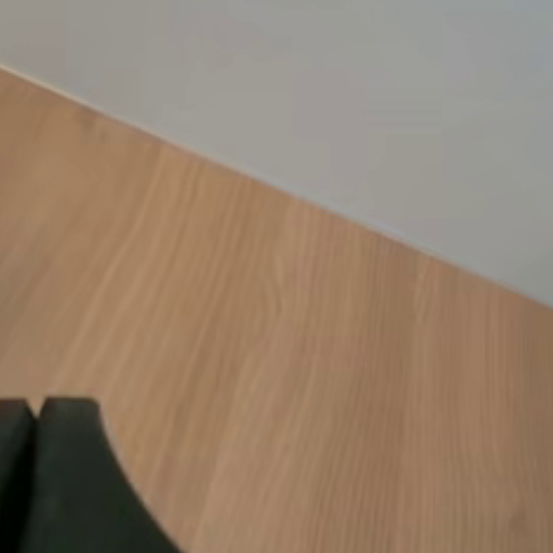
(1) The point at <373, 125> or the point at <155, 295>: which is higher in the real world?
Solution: The point at <373, 125>.
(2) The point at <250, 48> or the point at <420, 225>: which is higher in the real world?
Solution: The point at <250, 48>.
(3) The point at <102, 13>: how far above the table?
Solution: 6.1 cm.
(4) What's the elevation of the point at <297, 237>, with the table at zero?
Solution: 0.0 cm.
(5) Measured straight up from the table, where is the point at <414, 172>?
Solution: 4.6 cm.
